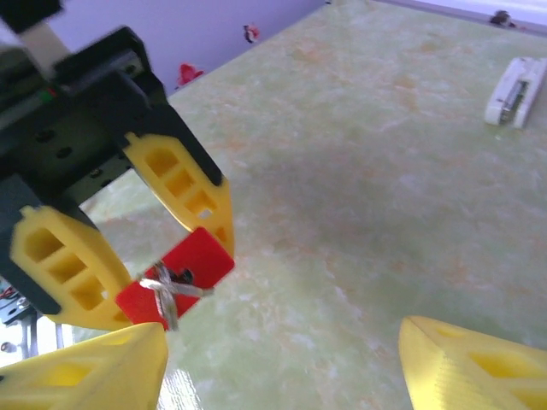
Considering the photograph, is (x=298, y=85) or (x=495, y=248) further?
(x=298, y=85)

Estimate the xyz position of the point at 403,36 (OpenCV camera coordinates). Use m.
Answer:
(0.214, -0.284, 0.552)

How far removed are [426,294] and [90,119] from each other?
0.910ft

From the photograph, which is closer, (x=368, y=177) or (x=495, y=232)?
(x=495, y=232)

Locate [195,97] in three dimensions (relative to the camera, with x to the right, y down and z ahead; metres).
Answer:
(-0.150, -0.202, 0.620)

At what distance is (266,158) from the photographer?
1.492 ft

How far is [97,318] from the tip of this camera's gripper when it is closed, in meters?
0.073

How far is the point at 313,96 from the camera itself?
515 mm

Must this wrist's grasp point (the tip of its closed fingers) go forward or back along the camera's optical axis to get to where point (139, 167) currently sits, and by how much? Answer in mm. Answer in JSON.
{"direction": "forward", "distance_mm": 34}

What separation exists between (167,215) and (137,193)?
0.085 m

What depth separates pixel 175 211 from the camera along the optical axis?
0.133 meters

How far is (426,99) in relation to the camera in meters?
0.439

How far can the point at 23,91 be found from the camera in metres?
0.125

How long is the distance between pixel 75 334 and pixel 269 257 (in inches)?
9.06

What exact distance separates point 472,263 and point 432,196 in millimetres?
81

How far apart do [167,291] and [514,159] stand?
0.378 metres

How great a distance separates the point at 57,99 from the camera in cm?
12.1

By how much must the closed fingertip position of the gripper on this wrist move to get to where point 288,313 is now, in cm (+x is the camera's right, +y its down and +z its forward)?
(1.0, 6.3, 21.5)

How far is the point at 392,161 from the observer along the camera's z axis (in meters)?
0.388

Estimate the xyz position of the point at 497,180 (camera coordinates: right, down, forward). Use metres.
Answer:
(0.224, -0.025, 0.333)

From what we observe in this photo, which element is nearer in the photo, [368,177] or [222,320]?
[222,320]

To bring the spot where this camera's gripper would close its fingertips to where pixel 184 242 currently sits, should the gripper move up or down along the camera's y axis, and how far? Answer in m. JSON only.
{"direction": "up", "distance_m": 0.024}

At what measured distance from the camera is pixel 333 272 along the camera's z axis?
32.2 cm

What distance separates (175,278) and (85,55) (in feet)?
0.314

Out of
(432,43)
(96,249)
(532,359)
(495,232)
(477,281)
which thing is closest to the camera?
(532,359)

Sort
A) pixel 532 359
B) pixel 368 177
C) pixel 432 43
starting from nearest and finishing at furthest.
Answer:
pixel 532 359, pixel 368 177, pixel 432 43

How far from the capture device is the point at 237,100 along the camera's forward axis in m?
0.571
